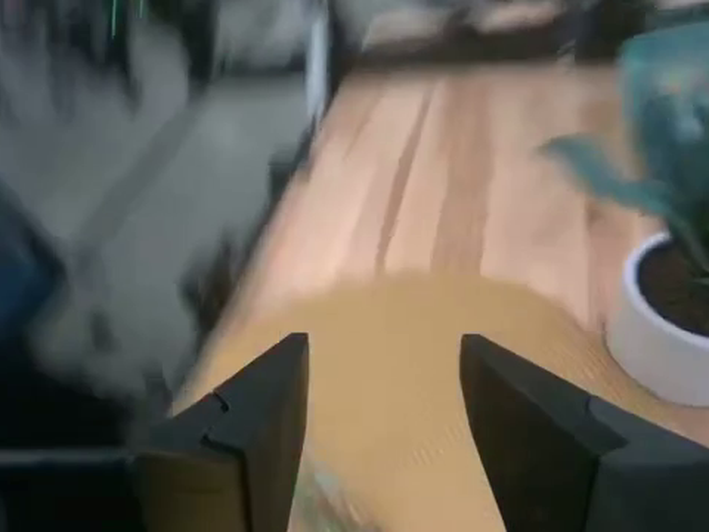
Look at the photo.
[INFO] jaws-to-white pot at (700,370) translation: right 8 inches, down 4 inches, forward 6 inches
